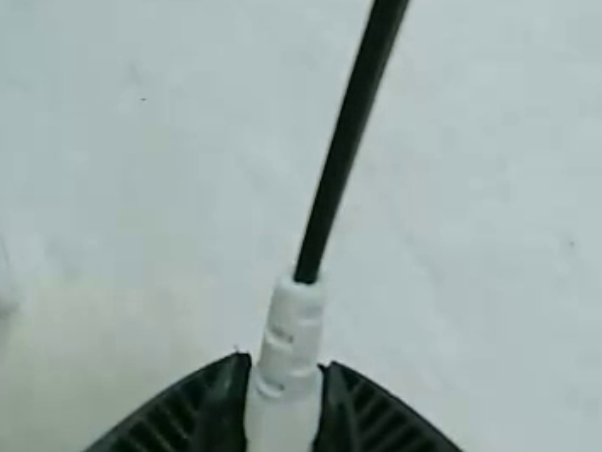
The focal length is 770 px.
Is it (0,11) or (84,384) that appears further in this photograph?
(0,11)

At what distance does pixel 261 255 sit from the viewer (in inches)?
8.10

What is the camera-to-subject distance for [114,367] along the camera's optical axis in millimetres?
207

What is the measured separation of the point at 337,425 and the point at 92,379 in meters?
0.108

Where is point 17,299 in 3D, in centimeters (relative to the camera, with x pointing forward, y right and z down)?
(21.6, -8.0, 2.1)

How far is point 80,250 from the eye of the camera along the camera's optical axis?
217mm

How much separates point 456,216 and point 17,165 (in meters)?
0.128

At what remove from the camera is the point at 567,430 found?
0.179 metres

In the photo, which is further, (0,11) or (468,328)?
(0,11)

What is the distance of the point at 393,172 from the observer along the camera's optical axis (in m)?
0.203

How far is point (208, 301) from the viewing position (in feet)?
0.675

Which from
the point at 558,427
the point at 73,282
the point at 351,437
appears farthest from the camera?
the point at 73,282

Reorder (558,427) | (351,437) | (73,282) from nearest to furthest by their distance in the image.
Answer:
1. (351,437)
2. (558,427)
3. (73,282)

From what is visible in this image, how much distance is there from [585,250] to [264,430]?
103 millimetres

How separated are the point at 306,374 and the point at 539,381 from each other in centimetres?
8.4

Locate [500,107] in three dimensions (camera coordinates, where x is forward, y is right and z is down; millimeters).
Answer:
(201, 51, -30)

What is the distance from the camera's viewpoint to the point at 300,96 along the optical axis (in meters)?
0.214

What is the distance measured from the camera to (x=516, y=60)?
0.667ft

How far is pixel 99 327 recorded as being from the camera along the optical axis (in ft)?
0.691

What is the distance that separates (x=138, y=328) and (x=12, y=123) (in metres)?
0.076

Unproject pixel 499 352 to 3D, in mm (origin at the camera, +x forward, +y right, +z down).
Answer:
(187, 48, 31)

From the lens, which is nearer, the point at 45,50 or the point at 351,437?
the point at 351,437
